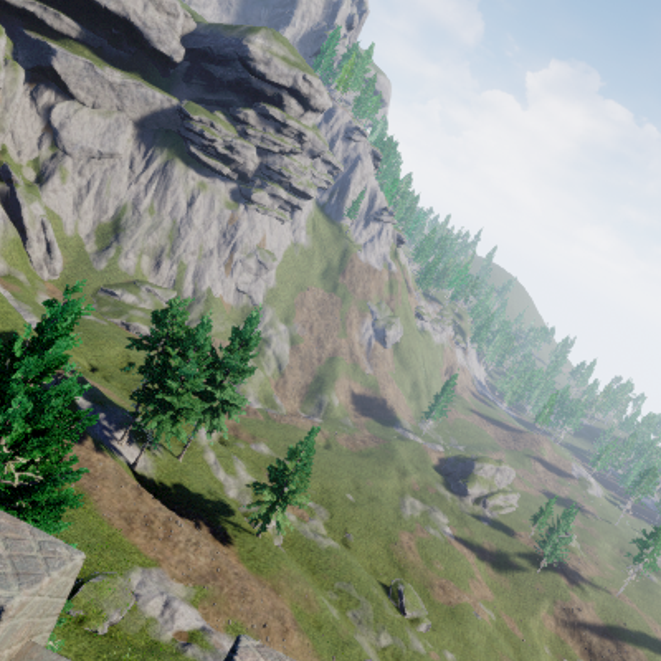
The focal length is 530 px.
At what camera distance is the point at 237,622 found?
34066 millimetres

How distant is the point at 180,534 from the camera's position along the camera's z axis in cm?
3729

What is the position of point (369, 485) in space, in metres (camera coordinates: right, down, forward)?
(5.40, 19.98, 69.79)

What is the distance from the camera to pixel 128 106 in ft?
251

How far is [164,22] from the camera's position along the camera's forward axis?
246 ft

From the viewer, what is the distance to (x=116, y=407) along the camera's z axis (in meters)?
46.8

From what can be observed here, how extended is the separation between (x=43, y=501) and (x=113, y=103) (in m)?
75.0

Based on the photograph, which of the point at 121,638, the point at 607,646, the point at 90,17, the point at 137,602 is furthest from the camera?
the point at 90,17

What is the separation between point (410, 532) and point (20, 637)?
6435 cm

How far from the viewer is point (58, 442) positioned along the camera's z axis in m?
14.1

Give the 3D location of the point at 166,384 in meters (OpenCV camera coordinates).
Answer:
(-11.33, 3.66, 38.54)

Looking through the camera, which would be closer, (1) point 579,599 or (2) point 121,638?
(2) point 121,638

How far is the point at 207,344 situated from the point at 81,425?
978 inches

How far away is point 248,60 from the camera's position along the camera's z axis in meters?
77.3

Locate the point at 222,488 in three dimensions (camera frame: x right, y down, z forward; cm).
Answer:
(-962, 1430, 5021)

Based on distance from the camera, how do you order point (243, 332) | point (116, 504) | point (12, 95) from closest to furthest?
point (116, 504)
point (243, 332)
point (12, 95)

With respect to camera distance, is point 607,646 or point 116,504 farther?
point 607,646

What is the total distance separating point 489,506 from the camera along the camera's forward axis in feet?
258

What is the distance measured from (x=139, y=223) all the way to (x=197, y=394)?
141 ft

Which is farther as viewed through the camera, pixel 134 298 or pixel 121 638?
pixel 134 298

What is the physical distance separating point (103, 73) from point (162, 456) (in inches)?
2185

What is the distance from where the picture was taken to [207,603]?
33977mm

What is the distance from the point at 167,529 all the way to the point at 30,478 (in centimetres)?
2534
